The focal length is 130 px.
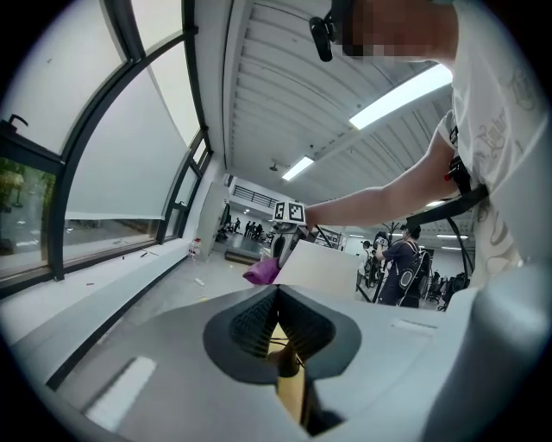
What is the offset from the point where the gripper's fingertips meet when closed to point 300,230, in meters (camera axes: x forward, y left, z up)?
(0.260, -0.065, 0.024)

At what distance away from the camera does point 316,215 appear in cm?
40.9

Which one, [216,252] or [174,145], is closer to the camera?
[174,145]

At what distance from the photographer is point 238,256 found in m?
3.801

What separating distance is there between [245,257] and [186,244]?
186.1 cm

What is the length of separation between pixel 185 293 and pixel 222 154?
9.968ft

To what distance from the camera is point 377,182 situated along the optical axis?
2.521 m

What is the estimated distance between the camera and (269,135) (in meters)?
2.304

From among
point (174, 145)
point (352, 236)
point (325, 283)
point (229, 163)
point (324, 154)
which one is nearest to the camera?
point (325, 283)

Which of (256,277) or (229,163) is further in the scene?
(229,163)

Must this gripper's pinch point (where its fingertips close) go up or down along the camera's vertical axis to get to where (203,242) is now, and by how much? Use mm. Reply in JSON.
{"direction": "down", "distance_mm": 426}

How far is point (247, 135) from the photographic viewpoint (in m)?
2.418

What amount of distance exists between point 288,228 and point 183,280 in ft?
6.944

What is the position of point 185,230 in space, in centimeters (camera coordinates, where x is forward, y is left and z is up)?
(257.0, 198.7, -22.6)

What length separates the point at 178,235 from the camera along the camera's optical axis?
249.9 cm

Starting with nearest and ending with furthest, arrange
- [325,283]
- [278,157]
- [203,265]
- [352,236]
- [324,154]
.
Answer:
[325,283] → [324,154] → [203,265] → [278,157] → [352,236]

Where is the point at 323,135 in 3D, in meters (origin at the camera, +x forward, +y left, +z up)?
(1.880, -0.814, 1.437)

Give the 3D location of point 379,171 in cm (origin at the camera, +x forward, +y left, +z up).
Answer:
(214.9, -213.8, 101.1)

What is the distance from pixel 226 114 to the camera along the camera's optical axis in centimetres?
168.5

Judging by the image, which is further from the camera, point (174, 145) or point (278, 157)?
point (278, 157)

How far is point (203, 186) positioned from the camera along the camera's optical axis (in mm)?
2735

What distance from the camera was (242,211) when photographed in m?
5.192

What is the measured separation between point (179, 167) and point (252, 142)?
1.629 meters

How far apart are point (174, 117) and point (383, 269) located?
3.445 m

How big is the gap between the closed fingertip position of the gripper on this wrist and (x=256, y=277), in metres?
0.226

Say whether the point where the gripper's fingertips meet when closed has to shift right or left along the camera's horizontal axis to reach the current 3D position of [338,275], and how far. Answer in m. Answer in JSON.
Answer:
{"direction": "right", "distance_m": 0.107}

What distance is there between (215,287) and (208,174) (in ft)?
7.961
